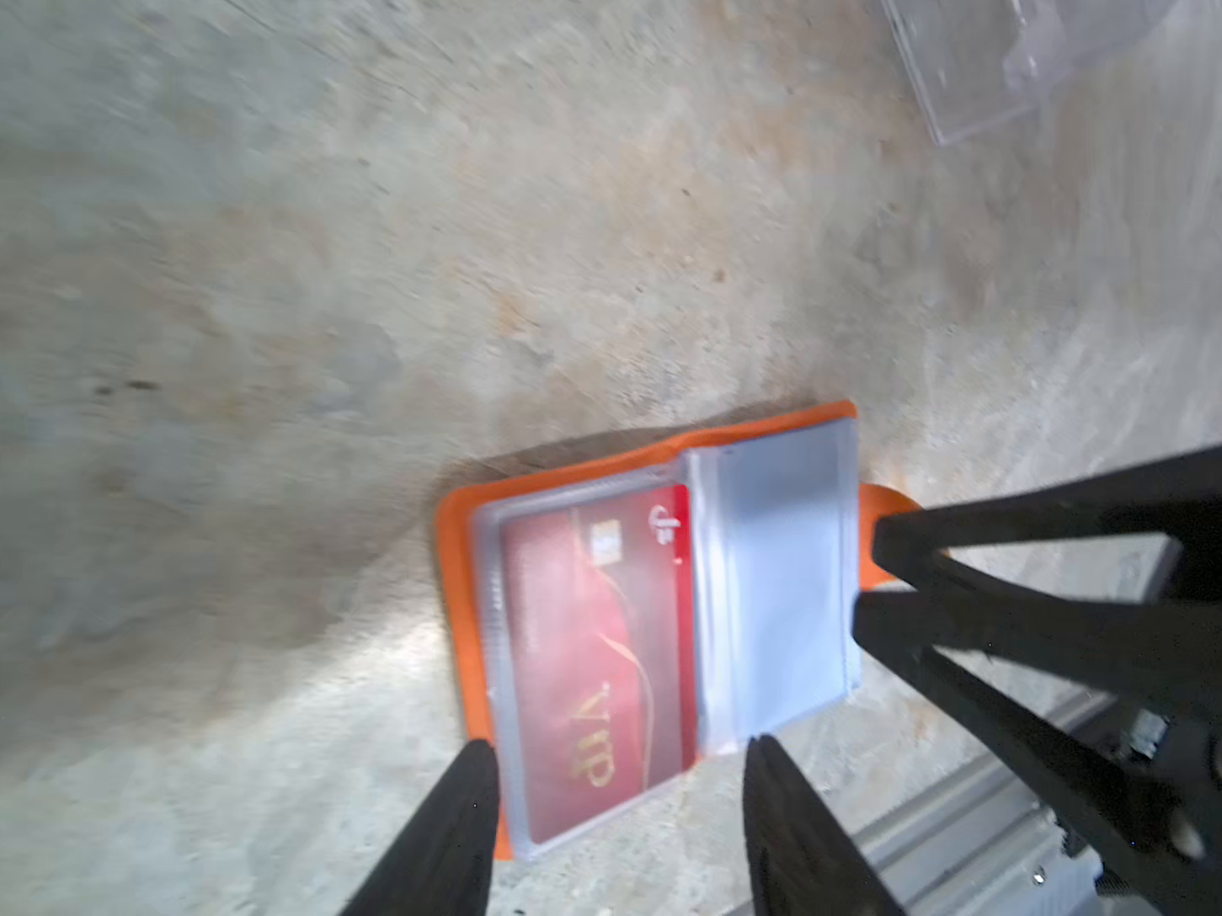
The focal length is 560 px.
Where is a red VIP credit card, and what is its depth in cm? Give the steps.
Location: (594, 560)
Edge pixels: (592, 502), (621, 802)
Size in the image = √((621 − 592)² + (802 − 502)²) = 301 px
True size ≈ 8.4 cm
Depth = focal length × true size ÷ size in the image = 560 × 8.4 ÷ 301 = 15.6 cm
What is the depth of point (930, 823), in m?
0.272
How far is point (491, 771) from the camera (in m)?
0.087
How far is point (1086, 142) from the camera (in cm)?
27.1
